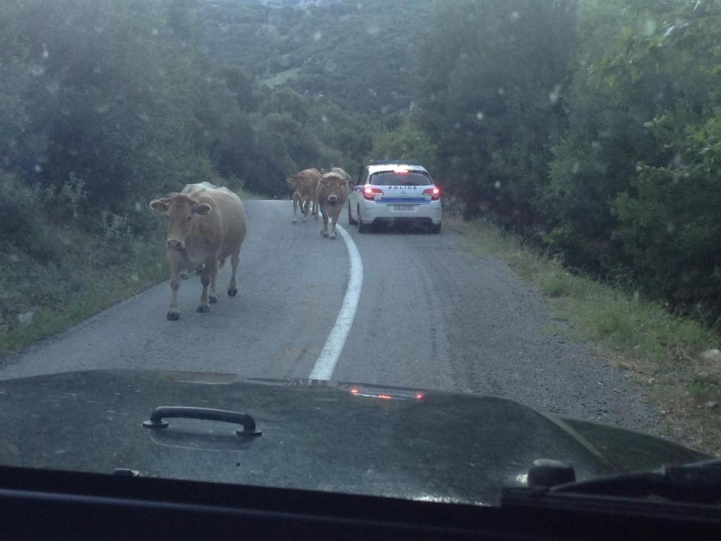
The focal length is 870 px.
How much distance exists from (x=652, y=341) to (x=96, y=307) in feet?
22.6

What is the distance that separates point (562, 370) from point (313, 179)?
17518mm

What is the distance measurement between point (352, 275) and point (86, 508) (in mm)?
11952

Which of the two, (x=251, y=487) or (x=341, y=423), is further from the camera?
(x=341, y=423)

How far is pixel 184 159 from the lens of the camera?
2664 cm

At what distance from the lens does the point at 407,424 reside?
3791mm

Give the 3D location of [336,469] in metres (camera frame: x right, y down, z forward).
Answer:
(-0.08, 0.68, 2.98)

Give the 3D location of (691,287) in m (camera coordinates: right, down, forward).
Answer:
(5.44, 0.27, 14.34)

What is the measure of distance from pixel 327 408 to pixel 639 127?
45.8ft

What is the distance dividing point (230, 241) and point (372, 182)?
408 inches

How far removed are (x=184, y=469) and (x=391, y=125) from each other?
56019 mm

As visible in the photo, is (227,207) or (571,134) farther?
(571,134)

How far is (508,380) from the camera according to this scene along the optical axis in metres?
8.04

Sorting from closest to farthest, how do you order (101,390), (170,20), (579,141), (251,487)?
1. (251,487)
2. (101,390)
3. (579,141)
4. (170,20)

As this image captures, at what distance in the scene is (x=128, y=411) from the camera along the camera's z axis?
3.86 metres

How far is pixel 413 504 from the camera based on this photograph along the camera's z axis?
259 cm

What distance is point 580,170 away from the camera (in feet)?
59.0

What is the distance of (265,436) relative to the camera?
3418 mm

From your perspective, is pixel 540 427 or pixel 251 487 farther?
pixel 540 427

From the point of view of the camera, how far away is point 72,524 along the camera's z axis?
2.62m

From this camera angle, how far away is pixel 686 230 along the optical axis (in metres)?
13.5

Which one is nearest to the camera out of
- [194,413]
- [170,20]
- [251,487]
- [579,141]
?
[251,487]

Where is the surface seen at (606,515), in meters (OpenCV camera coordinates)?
(0.67, 0.67, 2.37)
